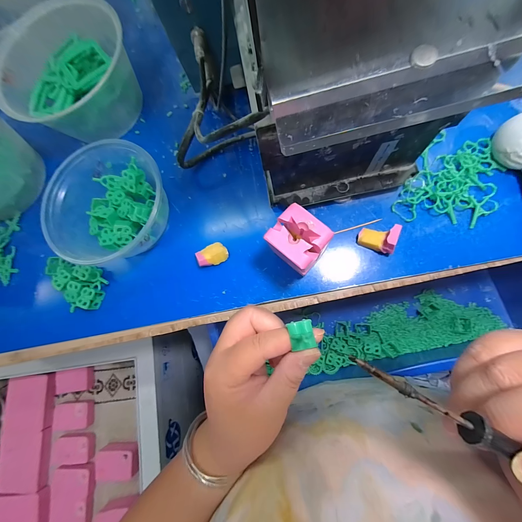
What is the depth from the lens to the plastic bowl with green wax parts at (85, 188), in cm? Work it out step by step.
Edges: (41, 202), (168, 202)
True size across the view ≈ 14.8 cm
Size in pixels = 168 - 41 = 127 px
Focal length ≈ 230 px
Depth = focal length * true size / size in pixels = 230 * 14.8 / 127 = 26.8 cm
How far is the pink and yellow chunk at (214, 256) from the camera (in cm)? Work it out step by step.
Edges: (197, 261), (227, 249)
True size across the view ≈ 3.7 cm
Size in pixels = sqrt((227 - 197)^2 + (261 - 249)^2) = 32 px
Depth = focal length * true size / size in pixels = 230 * 3.7 / 32 = 26.6 cm
